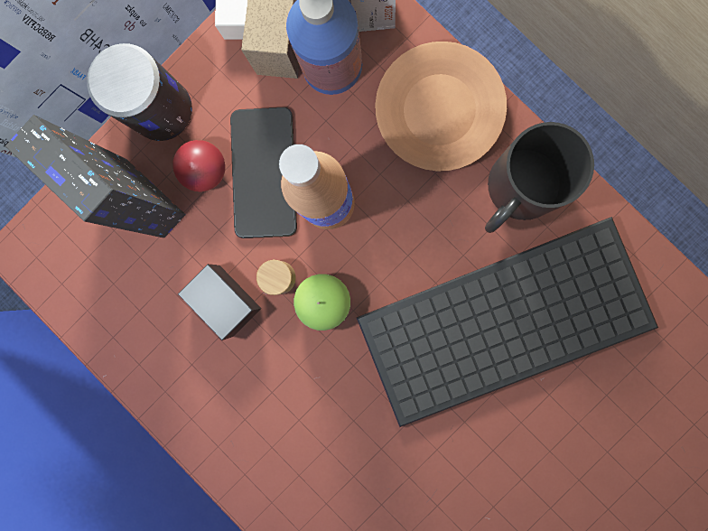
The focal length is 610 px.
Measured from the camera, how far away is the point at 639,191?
4.261ft

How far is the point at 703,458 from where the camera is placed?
67.0 cm

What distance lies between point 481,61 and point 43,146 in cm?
45.3

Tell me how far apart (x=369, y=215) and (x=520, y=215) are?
166mm

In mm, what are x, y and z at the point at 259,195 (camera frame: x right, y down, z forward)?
(-107, -80, 699)

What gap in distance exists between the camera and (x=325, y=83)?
0.668 meters

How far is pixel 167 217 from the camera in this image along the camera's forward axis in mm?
671

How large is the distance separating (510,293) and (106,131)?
501 millimetres

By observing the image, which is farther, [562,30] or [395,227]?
[562,30]

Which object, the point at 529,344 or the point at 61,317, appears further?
the point at 61,317

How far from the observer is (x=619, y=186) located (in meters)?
1.302

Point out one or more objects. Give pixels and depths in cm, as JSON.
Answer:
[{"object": "can", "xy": [139, 92], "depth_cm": 60.6}, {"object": "phone", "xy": [260, 172], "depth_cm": 70.0}, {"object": "box", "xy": [219, 301], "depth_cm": 65.7}, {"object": "mug", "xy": [539, 172], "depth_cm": 68.6}]

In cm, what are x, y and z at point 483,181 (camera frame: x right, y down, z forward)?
(14.6, -9.4, 69.3)

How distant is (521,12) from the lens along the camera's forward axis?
1257mm

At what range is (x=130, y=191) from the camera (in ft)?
1.879

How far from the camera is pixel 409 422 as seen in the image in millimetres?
676

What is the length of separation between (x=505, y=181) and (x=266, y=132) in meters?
0.276
